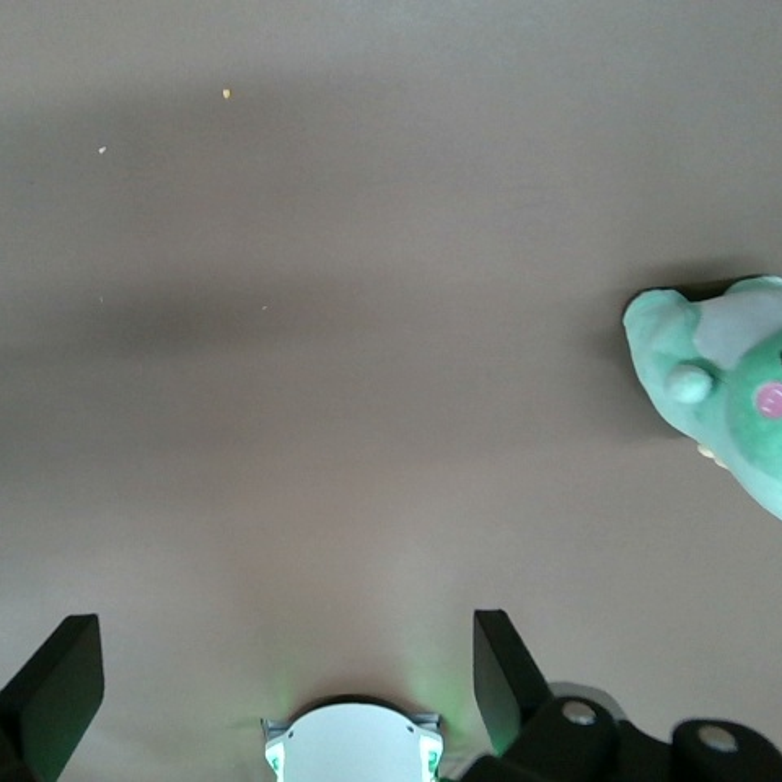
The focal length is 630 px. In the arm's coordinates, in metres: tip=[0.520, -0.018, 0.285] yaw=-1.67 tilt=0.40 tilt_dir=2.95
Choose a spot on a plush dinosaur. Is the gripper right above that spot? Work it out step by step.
Plush dinosaur: at (740, 367)
Where the gripper would land: (324, 270)
Offset right in the picture ≈ 0.212 m
Offset up in the picture ≈ -0.013 m
Picture right, in the arm's axes = (cos(yaw), sin(yaw)) = (cos(-1.67), sin(-1.67)) = (-0.099, -0.995)
Picture up, in the arm's axes = (-sin(yaw), cos(yaw)) = (0.995, -0.099)
Move = offset right * picture right + offset up * picture up = 0.212 * (-0.099, -0.995) + (-0.013) * (0.995, -0.099) = (-0.034, -0.210) m
Target = tip + move = (0.520, -0.018) + (-0.034, -0.210) = (0.486, -0.228) m
Distance to move = sqrt((-0.034)^2 + (-0.210)^2) = 0.213 m
Lined up (within 0.02 m)? 0.213 >= 0.02, so no
